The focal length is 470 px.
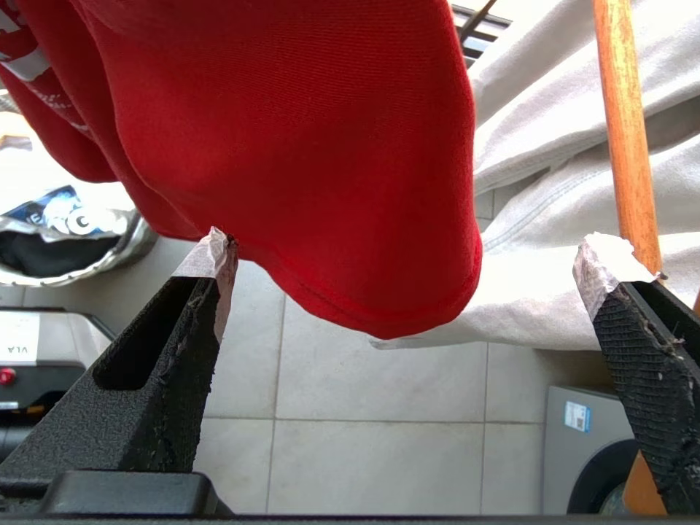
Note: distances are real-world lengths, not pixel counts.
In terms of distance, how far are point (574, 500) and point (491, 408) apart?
287 mm

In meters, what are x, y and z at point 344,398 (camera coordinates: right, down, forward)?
(-0.013, 0.335, 1.155)

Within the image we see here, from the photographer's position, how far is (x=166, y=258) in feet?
3.709

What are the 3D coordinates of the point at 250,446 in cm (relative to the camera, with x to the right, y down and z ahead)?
(-23.6, 43.7, 111.9)

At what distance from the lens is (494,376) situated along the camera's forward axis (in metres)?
1.208

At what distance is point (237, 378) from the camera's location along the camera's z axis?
3.736 feet

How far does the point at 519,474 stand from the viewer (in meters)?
1.187

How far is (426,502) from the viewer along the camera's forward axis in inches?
45.29

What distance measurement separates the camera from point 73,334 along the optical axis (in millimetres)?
883

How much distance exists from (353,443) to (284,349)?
0.286 m

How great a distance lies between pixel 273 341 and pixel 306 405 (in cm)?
17.5

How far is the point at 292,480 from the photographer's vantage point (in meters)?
1.120

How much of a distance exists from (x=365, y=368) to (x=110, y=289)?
2.065 feet

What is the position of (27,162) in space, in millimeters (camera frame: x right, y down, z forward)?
(-548, -170, 815)

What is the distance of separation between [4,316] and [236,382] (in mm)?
485

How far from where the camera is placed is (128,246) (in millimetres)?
874

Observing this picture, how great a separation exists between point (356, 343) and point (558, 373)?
1.820 ft

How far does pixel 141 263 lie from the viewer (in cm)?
112.1
